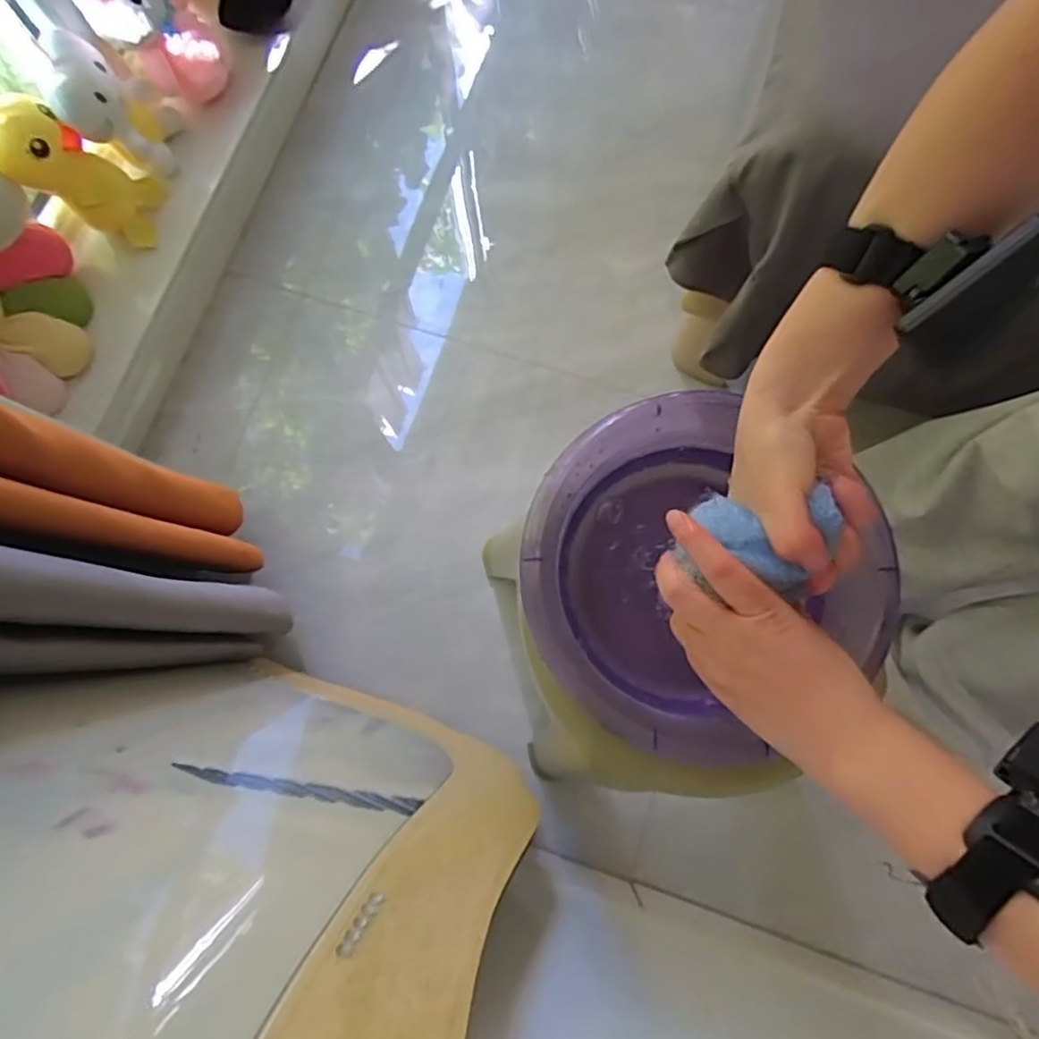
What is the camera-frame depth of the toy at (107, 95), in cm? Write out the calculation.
Opposite edges: (40, 36), (174, 174)
Actual span parallel to the image plane ≈ 28.1 cm
Span in the image = √((174 - 40)² + (174 - 36)²) = 192 px
Focal length ≈ 640 px
Distance = focal length × actual span / span in the image = 640 × 28.1 / 192 = 93.7 cm
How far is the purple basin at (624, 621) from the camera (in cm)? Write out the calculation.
Opposite edges: (518, 578), (900, 578)
Actual span parallel to the image plane ≈ 27.8 cm
Span in the image = 900 - 518 = 382 px
Distance = focal length × actual span / span in the image = 640 × 27.8 / 382 = 46.6 cm
